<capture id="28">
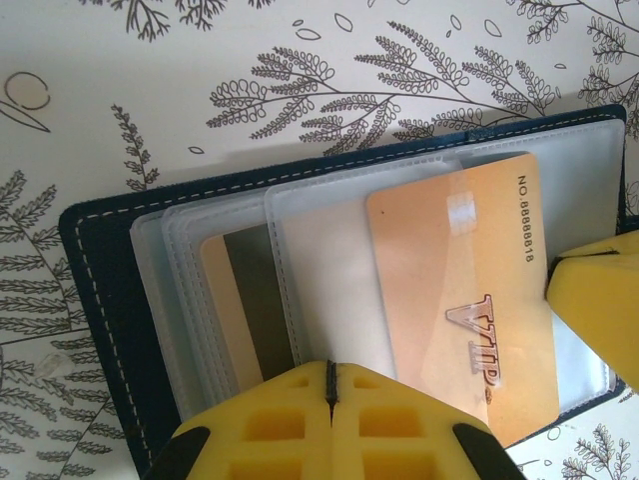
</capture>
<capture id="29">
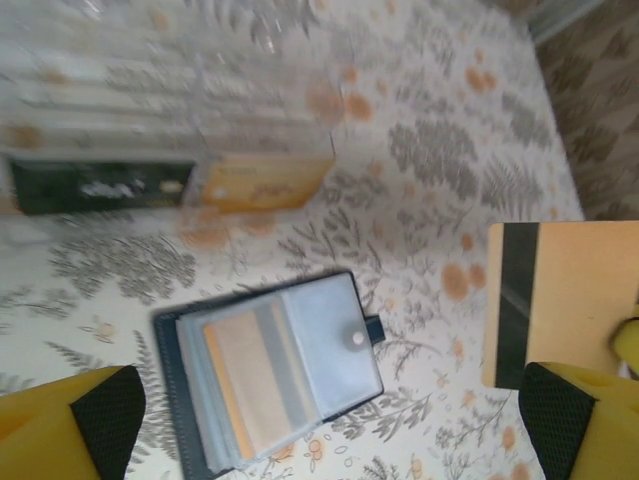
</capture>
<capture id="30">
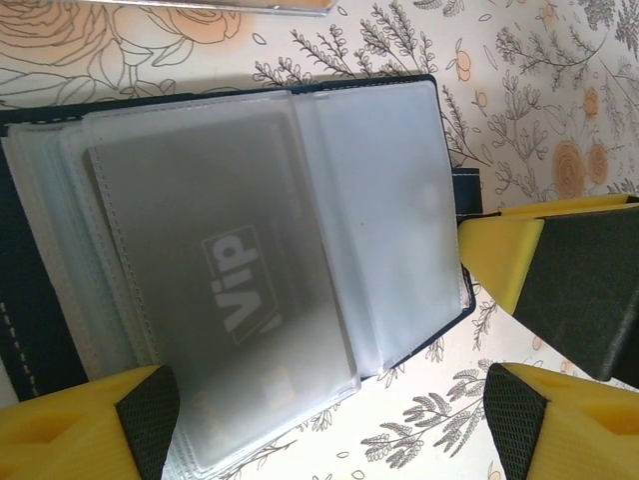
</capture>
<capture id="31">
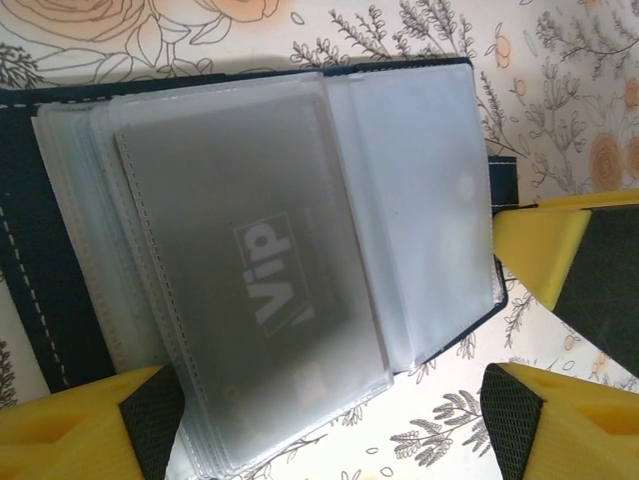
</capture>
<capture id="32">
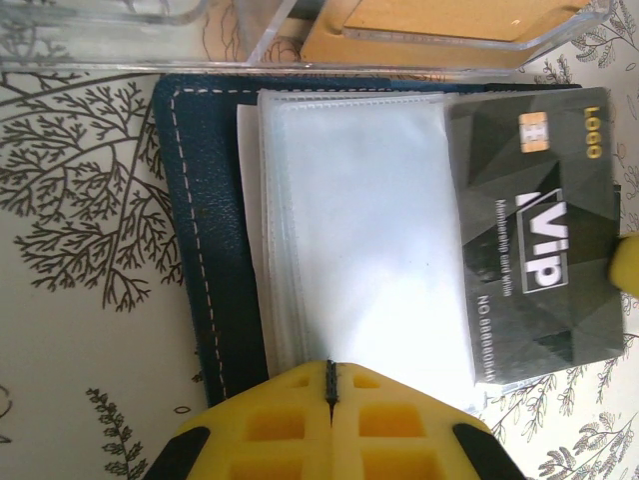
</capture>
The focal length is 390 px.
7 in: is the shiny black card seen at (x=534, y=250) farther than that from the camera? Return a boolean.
False
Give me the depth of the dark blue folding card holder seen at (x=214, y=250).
3.2 in
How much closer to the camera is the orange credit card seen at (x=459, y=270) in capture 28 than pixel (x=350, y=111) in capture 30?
1.0 in
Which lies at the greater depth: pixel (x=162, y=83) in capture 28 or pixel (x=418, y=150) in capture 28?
Pixel (x=418, y=150) in capture 28
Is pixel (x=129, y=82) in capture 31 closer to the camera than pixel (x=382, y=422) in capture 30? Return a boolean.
True
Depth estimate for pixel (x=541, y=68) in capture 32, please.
5.7 in
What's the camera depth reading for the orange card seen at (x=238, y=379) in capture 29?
9.6 in
